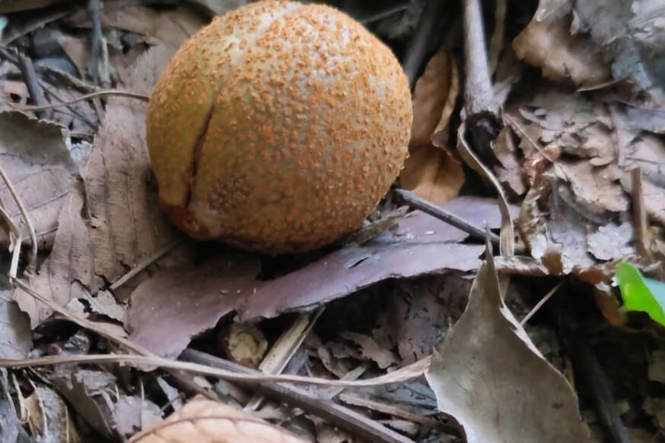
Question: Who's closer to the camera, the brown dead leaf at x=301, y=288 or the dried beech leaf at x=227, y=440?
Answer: the dried beech leaf

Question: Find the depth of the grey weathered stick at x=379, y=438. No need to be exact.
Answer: 7 inches

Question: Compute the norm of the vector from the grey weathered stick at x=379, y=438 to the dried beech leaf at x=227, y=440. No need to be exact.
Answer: 1 inch

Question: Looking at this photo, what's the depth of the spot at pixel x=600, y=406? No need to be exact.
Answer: 8 inches

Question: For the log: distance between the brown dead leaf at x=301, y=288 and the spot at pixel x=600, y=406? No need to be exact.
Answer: 2 inches

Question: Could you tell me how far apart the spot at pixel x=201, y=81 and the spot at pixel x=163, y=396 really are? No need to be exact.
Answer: 2 inches

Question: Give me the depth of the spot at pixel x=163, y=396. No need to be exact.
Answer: 7 inches

